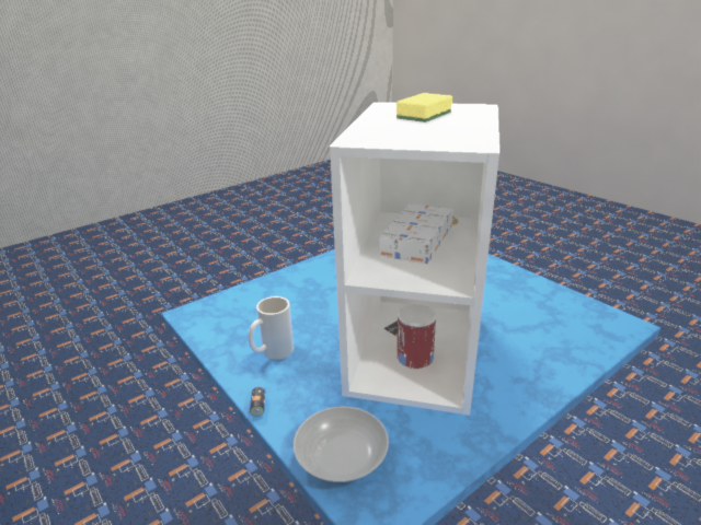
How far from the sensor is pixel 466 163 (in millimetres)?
1020

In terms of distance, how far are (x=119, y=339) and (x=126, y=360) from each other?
0.643 feet

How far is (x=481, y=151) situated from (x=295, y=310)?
67.5 centimetres

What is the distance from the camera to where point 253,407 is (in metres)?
0.913

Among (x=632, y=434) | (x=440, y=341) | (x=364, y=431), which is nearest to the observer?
(x=364, y=431)

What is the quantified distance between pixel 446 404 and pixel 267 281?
0.622 meters

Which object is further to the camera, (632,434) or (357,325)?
(632,434)

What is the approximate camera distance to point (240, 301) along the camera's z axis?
1271mm

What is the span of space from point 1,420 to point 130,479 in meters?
0.727

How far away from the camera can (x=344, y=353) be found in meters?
0.914

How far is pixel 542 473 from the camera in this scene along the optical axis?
181.5 centimetres

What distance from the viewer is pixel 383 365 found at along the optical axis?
3.334 feet

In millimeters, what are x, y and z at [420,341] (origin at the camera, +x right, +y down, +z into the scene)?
(133, 152, 968)

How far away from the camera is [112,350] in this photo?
251.5 cm

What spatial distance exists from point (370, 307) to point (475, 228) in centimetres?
28.0

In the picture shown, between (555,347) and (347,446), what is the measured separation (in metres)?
0.510

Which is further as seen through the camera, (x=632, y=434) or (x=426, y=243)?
(x=632, y=434)

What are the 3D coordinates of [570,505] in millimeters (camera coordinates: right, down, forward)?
(736, 816, 1698)

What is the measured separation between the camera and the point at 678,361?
232.2 centimetres

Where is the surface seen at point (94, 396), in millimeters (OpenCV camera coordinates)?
(-1125, 590, 2229)

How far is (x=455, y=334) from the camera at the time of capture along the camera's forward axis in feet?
3.616

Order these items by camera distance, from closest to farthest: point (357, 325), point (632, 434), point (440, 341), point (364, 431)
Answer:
point (364, 431) → point (357, 325) → point (440, 341) → point (632, 434)

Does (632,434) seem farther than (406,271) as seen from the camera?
Yes
